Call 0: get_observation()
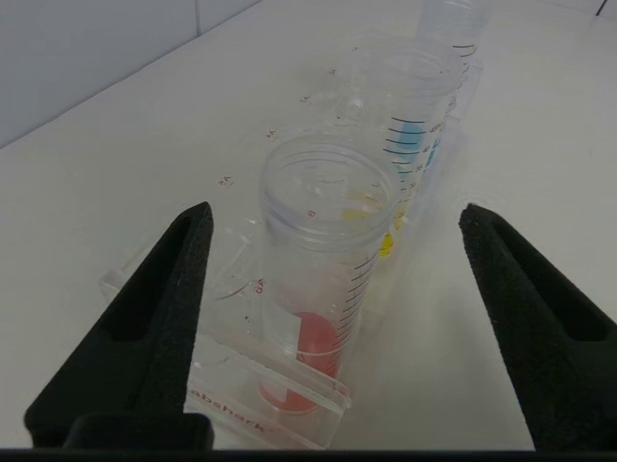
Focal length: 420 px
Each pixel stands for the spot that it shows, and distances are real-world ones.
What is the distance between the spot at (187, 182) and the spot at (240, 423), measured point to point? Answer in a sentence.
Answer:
The actual distance between the spot at (187, 182) and the spot at (240, 423) is close to 16.0 cm.
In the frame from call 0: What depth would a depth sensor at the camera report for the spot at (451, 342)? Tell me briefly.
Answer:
The depth of the spot at (451, 342) is 21.4 cm.
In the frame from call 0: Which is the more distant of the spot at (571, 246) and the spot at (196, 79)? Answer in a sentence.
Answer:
Of the spot at (571, 246) and the spot at (196, 79), the camera is farther from the spot at (196, 79).
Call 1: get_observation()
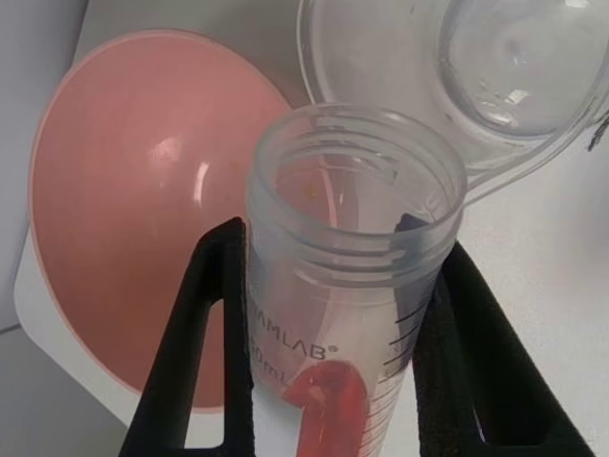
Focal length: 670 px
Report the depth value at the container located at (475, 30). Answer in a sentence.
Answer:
In camera coordinates, the container located at (475, 30) has a depth of 26.3 cm.
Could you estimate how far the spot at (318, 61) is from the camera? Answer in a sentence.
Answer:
The distance between the lens and the spot at (318, 61) is 18.9 cm.
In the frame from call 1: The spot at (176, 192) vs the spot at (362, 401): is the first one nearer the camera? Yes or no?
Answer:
no
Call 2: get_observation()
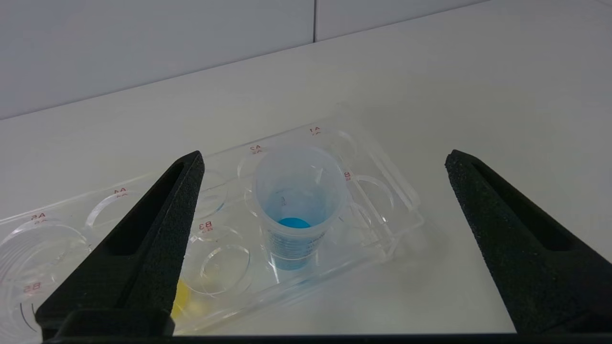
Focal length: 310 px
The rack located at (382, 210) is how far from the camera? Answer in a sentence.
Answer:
The z-distance from the camera to the rack located at (382, 210) is 23.6 cm.
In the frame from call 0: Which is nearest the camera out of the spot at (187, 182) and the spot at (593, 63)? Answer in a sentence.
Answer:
Of the spot at (187, 182) and the spot at (593, 63), the lower depth value goes to the spot at (187, 182).
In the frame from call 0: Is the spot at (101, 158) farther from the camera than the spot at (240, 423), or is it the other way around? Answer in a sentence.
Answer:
Between the spot at (101, 158) and the spot at (240, 423), the one lying at greater depth is the spot at (101, 158).
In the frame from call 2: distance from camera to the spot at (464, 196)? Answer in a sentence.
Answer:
Seen from the camera, the spot at (464, 196) lies at a depth of 10.6 cm.
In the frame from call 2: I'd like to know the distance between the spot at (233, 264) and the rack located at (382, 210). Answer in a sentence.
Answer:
The real-world distance between the spot at (233, 264) and the rack located at (382, 210) is approximately 11.6 cm.
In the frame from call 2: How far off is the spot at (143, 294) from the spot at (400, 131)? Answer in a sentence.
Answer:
The real-world distance between the spot at (400, 131) and the spot at (143, 294) is approximately 26.0 cm.
